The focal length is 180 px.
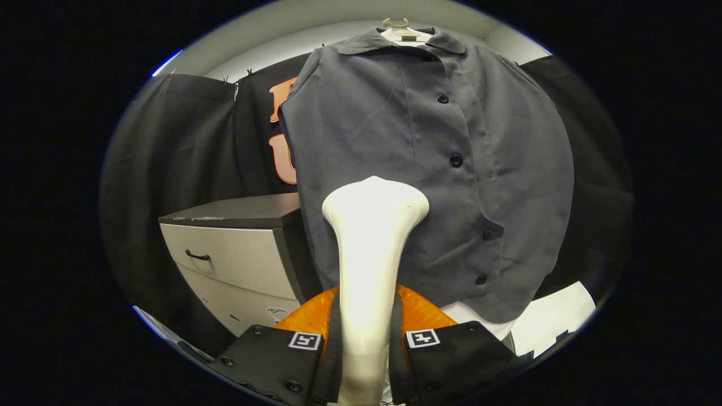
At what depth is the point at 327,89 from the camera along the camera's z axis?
212 millimetres

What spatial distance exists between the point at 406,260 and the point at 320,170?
0.555 ft

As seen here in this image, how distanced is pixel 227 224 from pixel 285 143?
78.8 cm

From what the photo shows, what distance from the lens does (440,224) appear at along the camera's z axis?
0.679 ft

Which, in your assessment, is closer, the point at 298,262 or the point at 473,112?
the point at 473,112

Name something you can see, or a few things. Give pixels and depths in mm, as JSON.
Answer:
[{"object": "steamer", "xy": [369, 248], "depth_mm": 125}, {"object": "cabinet", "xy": [237, 248], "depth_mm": 248}, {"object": "shirt", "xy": [428, 169], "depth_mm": 205}]

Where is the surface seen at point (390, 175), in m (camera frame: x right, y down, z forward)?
(0.029, -0.047, 0.213)

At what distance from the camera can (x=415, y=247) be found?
22.0 centimetres

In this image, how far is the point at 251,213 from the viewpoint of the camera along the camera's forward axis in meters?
0.27

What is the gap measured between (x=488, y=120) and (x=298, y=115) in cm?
25.7

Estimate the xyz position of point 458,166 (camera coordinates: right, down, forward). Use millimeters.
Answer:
(111, -60, 195)

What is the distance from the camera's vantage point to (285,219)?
0.23 metres

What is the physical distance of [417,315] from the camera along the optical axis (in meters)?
0.09

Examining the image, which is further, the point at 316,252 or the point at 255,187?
the point at 255,187

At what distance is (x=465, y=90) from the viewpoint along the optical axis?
0.17 meters

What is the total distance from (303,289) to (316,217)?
0.489 feet

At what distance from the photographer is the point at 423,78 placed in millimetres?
183

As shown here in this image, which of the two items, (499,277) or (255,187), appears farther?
(255,187)
